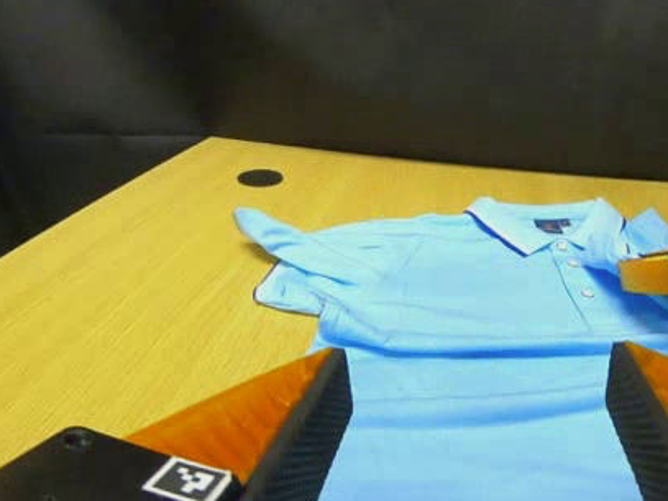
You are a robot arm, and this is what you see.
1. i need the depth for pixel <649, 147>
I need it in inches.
Around 22.8 in.
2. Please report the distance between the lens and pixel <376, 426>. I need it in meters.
About 0.268 m from the camera.
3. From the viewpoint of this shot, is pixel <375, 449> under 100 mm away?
no
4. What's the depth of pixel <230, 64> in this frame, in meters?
I'd say 0.671 m.
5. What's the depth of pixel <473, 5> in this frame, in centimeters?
About 54.7 cm from the camera.
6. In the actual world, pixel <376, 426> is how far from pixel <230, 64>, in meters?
Best guess: 0.579 m.
